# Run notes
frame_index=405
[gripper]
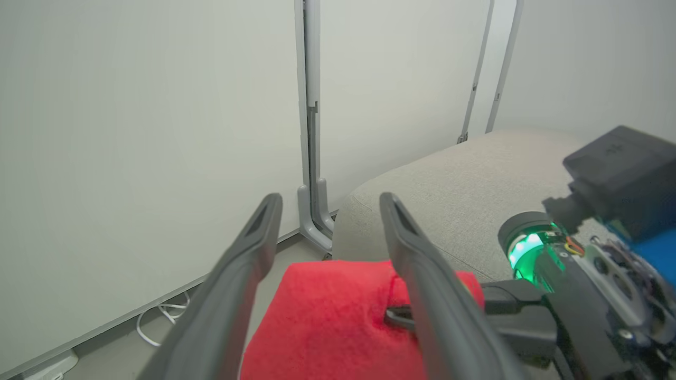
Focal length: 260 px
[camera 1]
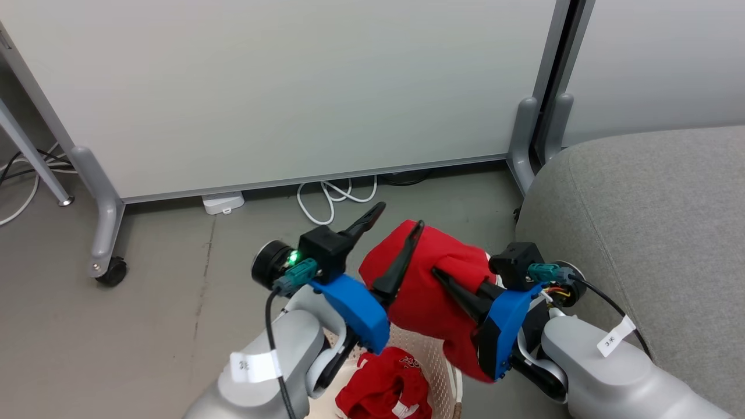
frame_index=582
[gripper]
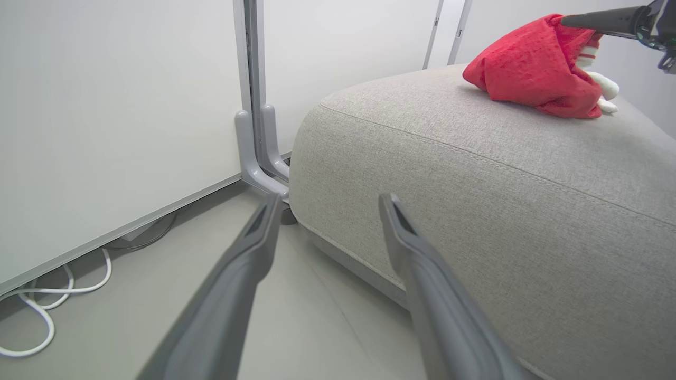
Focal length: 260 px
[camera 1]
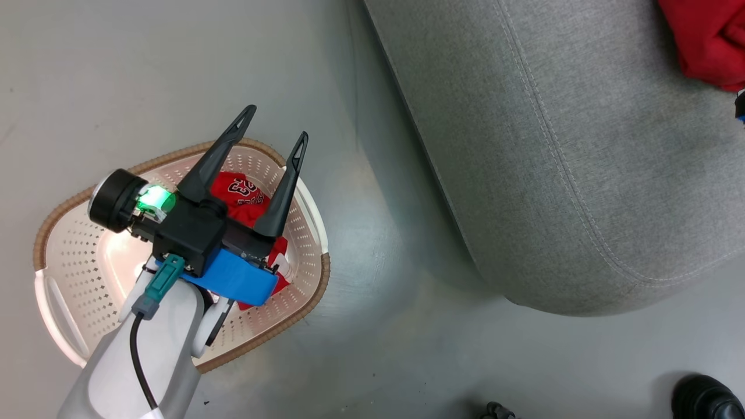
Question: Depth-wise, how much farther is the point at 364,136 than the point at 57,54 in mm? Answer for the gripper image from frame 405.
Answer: 581 millimeters

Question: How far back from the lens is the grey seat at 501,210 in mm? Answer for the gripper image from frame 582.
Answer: 260 millimeters

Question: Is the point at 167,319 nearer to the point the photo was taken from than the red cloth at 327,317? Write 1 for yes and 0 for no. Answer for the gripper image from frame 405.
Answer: 0

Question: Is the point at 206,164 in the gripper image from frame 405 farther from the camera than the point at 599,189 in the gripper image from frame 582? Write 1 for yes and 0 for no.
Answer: 1

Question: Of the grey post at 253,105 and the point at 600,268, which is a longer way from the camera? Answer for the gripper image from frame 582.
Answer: The grey post at 253,105

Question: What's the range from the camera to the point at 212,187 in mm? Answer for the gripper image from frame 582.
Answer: 629 millimeters

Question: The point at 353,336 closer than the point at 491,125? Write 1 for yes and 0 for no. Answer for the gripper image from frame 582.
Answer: 0

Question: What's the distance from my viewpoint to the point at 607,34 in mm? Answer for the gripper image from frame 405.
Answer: 929 millimeters

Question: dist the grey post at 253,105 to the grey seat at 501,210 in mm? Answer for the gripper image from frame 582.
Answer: 597 millimeters

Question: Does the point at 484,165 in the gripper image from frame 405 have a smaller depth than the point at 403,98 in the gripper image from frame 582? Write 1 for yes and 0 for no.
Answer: 0

